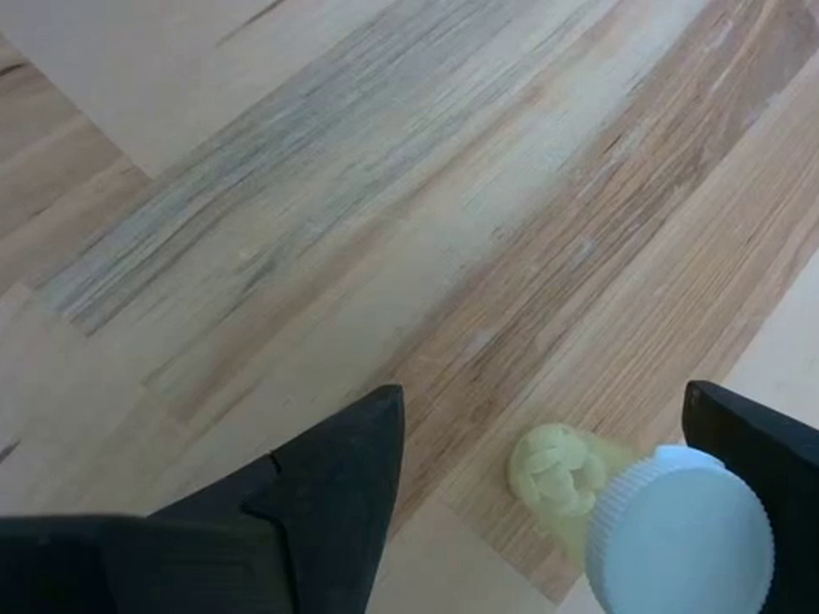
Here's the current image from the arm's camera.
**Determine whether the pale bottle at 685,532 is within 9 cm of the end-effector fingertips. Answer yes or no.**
yes

